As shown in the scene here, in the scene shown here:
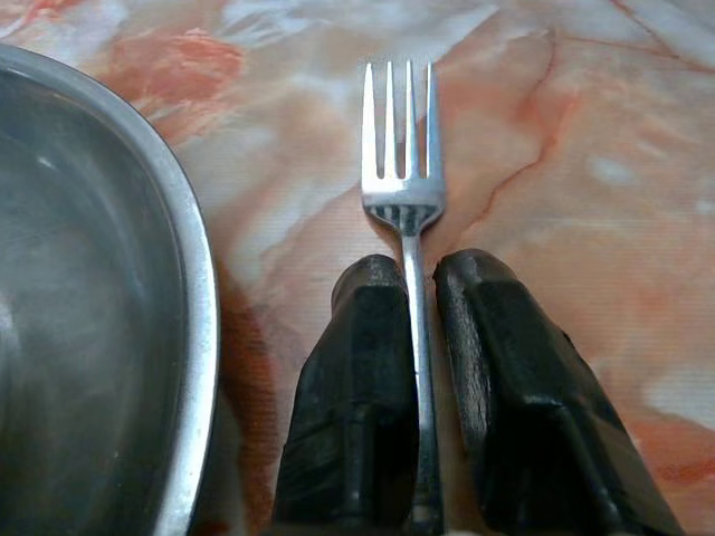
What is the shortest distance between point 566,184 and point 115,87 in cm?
15.2

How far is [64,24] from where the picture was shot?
0.18 m

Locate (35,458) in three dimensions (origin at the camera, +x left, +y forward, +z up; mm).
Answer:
(66, 92, -40)

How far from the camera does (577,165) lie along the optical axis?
0.13 m

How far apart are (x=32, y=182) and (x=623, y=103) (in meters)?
0.18

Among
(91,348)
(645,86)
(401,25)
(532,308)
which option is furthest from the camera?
(401,25)

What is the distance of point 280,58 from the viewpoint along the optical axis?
0.531 ft

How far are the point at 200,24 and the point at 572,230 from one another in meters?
0.16

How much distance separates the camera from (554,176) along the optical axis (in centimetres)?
12.7

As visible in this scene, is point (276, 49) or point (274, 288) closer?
point (274, 288)

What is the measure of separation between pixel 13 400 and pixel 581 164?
15.6 cm

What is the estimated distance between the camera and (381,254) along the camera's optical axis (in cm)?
11.4

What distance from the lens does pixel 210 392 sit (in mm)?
71

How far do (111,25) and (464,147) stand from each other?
148 millimetres

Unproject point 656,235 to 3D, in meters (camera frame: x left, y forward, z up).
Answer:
(-0.079, 0.117, 0.008)

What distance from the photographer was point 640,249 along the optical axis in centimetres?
11.4

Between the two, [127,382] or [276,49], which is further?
[276,49]

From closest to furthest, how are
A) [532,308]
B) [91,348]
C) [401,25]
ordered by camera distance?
[532,308]
[91,348]
[401,25]

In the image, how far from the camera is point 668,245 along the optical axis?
4.52 inches

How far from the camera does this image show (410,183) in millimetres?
123

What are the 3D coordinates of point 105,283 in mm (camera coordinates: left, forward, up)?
(60, 107, -4)

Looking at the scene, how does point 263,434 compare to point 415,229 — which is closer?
point 263,434
